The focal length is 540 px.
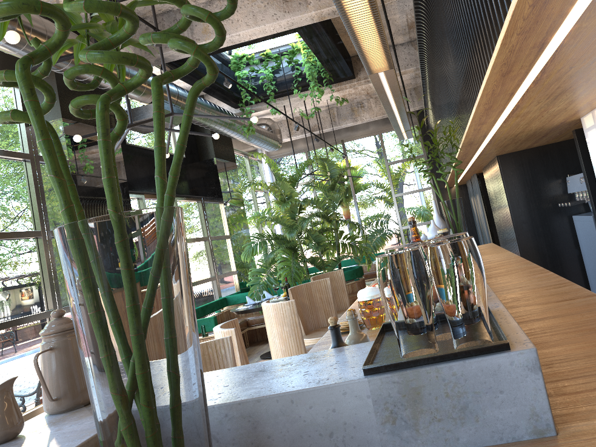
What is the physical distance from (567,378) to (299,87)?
8.28 meters

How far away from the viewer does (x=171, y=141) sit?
906 centimetres

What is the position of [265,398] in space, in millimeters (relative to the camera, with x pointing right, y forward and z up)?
(-57, 1054, -326)

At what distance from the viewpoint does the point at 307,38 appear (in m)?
6.85

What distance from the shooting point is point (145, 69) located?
0.84m

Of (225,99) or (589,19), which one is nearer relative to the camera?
(589,19)

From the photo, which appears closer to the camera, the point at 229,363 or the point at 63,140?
the point at 229,363

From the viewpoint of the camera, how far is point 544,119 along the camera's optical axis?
13.4ft

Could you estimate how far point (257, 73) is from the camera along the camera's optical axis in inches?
364

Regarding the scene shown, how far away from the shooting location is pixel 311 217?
9301mm

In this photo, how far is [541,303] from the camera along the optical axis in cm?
200

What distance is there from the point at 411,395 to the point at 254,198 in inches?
464

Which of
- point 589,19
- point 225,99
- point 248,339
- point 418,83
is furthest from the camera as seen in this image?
point 418,83

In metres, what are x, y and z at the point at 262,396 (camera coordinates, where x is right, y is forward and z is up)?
(-0.06, 1.06, -0.32)

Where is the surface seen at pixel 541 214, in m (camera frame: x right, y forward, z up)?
(3.01, 6.42, 0.10)

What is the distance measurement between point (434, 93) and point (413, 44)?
1466 mm

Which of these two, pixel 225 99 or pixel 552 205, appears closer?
pixel 552 205

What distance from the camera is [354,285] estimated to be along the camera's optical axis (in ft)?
30.4

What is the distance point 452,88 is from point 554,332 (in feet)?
11.6

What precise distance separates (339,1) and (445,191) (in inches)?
441

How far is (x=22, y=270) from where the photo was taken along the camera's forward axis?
5.60 metres

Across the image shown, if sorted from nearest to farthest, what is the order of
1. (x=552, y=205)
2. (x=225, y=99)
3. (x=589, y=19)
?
(x=589, y=19)
(x=552, y=205)
(x=225, y=99)

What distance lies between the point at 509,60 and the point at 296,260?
7.58m
